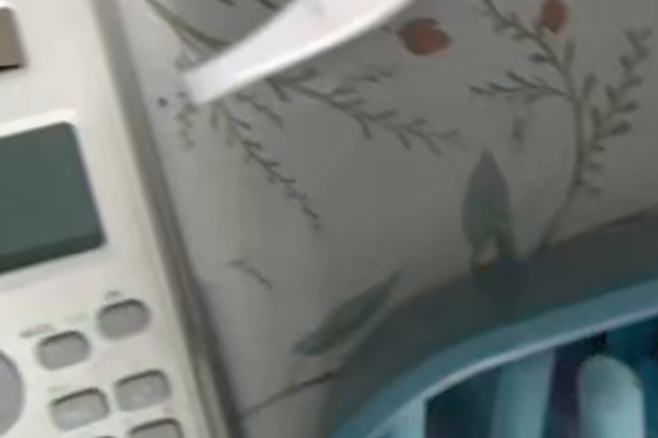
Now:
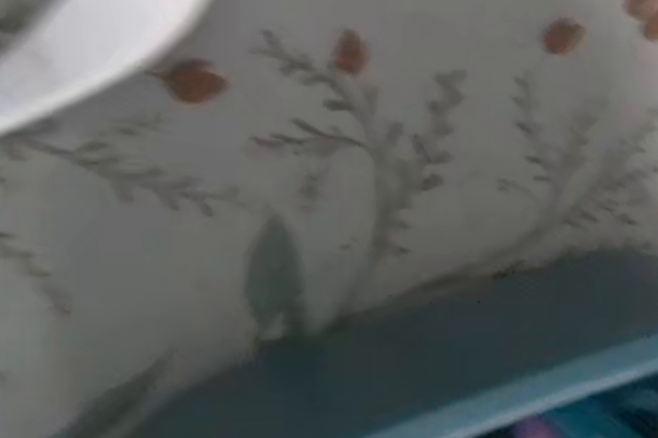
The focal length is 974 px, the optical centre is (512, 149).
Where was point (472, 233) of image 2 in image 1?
out of view
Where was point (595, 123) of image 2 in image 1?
out of view
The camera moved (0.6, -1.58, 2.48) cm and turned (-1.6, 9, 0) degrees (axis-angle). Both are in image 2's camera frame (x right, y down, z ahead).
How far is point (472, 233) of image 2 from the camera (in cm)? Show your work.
Match in image 1: out of view, so can't triangulate
Depth by eye ≈ 19.0 cm
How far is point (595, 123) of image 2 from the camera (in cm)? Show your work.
Match in image 1: out of view, so can't triangulate
Depth by eye ≈ 19.5 cm
